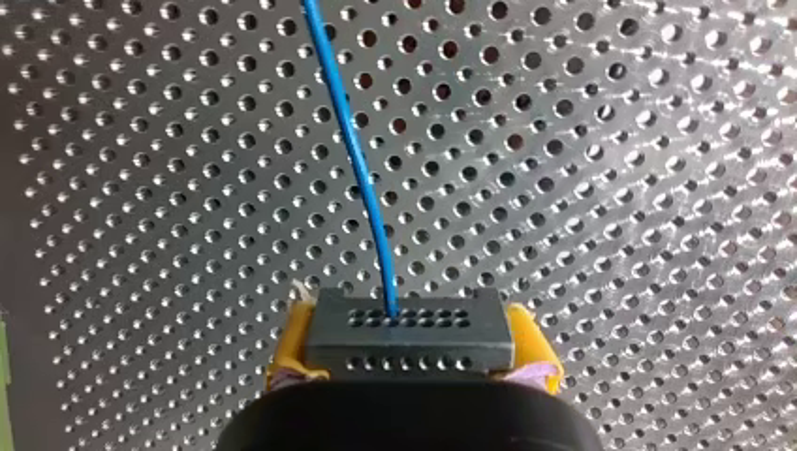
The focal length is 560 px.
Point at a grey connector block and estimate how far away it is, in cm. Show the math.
Position in the image: (446, 341)
Opposite edges: (309, 334), (510, 334)
Size in the image = 510 - 309 = 201 px
Actual size ≈ 4.0 cm
Depth = focal length × actual size / size in the image = 560 × 4.0 / 201 = 11.1 cm
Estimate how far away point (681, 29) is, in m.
0.260
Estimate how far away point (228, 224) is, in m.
0.332
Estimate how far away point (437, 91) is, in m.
0.287
